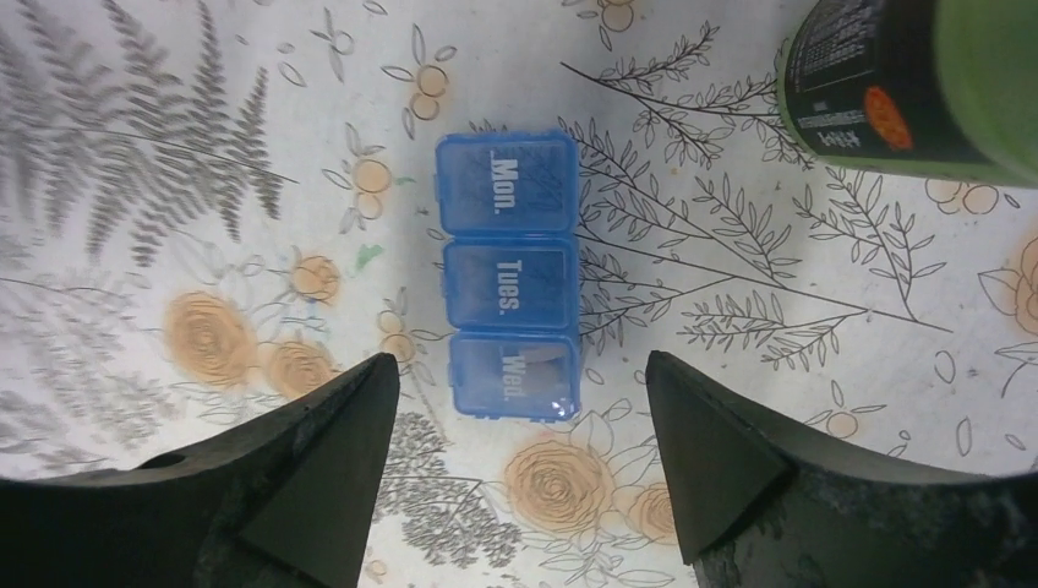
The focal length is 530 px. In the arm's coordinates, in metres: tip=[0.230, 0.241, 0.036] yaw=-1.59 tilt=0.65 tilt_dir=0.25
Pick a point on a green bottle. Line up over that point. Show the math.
Green bottle: pixel (910, 72)
Going straight down, the gripper lands at: (527, 354)
Error right in the image: about 0.070 m
Error up in the image: about 0.067 m
Image right, in the arm's axes = (cos(yaw), sin(yaw)) = (cos(-1.59), sin(-1.59)) = (-0.019, -1.000)
Image up, in the arm's axes = (-sin(yaw), cos(yaw)) = (1.000, -0.019)
Move = error right * image right + error up * image up = 0.070 * (-0.019, -1.000) + 0.067 * (1.000, -0.019) = (0.066, -0.071) m
Target = tip + move = (0.230, 0.241) + (0.066, -0.071) = (0.296, 0.170) m
Distance to move = sqrt(0.066^2 + (-0.071)^2) = 0.097 m
Lined up before the move (within 0.02 m)? 0.097 >= 0.02, so no
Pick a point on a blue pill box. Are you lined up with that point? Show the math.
Blue pill box: pixel (506, 172)
Going straight down, the gripper lands at: (527, 354)
Error right in the image: about -0.005 m
Error up in the image: about 0.053 m
Image right, in the arm's axes = (cos(yaw), sin(yaw)) = (cos(-1.59), sin(-1.59)) = (-0.019, -1.000)
Image up, in the arm's axes = (-sin(yaw), cos(yaw)) = (1.000, -0.019)
Move = error right * image right + error up * image up = -0.005 * (-0.019, -1.000) + 0.053 * (1.000, -0.019) = (0.053, 0.004) m
Target = tip + move = (0.230, 0.241) + (0.053, 0.004) = (0.283, 0.245) m
Distance to move = sqrt(0.053^2 + 0.004^2) = 0.053 m
Lined up (within 0.02 m)? 0.053 >= 0.02, so no
